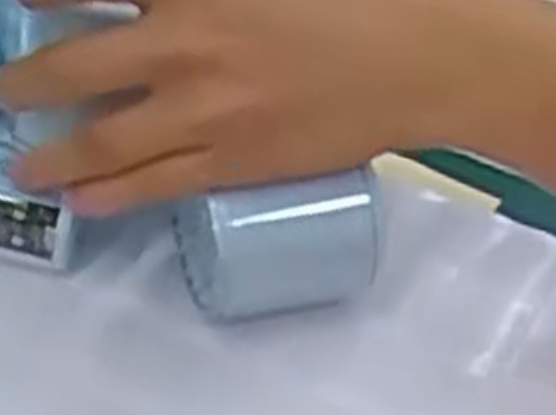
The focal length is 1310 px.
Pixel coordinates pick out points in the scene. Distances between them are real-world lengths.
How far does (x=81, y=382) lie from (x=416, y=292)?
4.75 inches

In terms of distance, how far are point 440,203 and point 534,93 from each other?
0.10 m

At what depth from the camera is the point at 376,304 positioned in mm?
447

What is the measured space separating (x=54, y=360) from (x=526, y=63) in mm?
175

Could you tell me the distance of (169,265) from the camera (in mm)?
461

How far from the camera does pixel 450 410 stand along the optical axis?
1.418ft

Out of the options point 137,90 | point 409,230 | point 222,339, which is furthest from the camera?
point 409,230

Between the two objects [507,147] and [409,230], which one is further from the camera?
[409,230]

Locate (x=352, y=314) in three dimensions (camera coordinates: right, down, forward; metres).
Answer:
(0.025, 0.036, 0.444)

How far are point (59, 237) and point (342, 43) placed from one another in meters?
0.12

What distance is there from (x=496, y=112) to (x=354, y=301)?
82 millimetres

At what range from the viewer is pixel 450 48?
15.55 inches

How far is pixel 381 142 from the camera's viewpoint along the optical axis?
411mm

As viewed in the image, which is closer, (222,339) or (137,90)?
(137,90)

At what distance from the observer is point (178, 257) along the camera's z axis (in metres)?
0.46

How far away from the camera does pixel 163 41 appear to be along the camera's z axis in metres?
0.39

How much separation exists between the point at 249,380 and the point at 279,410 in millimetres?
15

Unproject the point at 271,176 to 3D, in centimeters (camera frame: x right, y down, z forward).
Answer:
(-0.2, -1.0, 41.4)

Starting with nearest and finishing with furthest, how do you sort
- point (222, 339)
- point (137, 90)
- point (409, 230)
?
point (137, 90) → point (222, 339) → point (409, 230)

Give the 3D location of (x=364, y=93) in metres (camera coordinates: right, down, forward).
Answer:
(0.025, -0.034, 0.399)

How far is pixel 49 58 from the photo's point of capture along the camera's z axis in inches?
15.99

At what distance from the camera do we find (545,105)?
40.3 centimetres
